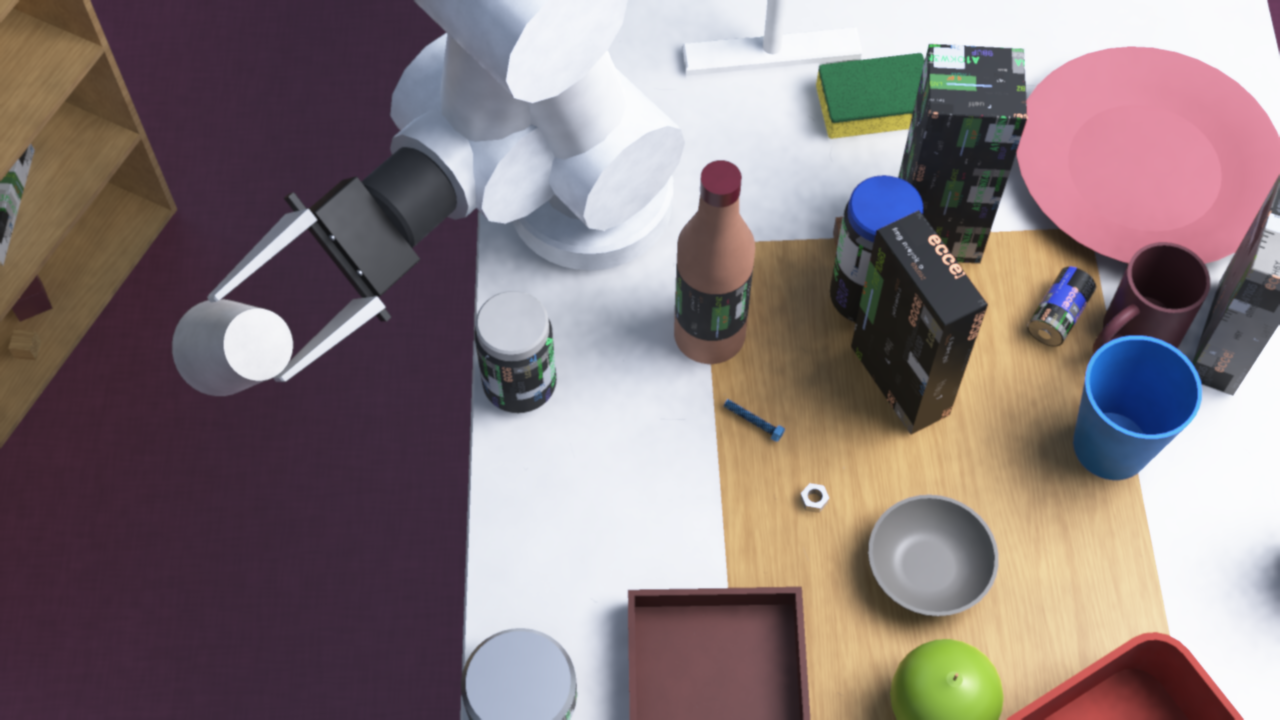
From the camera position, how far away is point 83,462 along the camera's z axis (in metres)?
2.337

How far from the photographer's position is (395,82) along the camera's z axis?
2.628m

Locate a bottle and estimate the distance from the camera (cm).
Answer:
[714,270], 134.8 cm

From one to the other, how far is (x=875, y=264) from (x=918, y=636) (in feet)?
0.938

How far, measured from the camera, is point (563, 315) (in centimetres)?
149.7

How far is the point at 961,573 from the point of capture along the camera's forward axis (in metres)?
1.384

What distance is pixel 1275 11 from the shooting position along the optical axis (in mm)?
2691

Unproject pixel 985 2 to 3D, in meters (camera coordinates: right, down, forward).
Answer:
(0.320, -0.331, 1.655)

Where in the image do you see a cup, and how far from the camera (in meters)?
(1135, 402), 1.429 meters

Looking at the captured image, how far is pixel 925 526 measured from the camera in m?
1.399

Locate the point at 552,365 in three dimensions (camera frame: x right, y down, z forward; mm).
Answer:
(-70, 4, 1420)

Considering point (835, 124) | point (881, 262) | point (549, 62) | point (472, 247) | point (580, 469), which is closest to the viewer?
point (549, 62)

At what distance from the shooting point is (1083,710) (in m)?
1.334

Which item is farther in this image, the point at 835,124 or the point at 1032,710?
the point at 835,124

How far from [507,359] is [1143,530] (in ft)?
1.697

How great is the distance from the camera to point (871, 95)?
1.567 metres

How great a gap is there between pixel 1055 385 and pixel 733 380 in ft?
0.867

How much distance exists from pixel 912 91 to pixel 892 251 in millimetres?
304

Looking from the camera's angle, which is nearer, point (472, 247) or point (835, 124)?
point (835, 124)
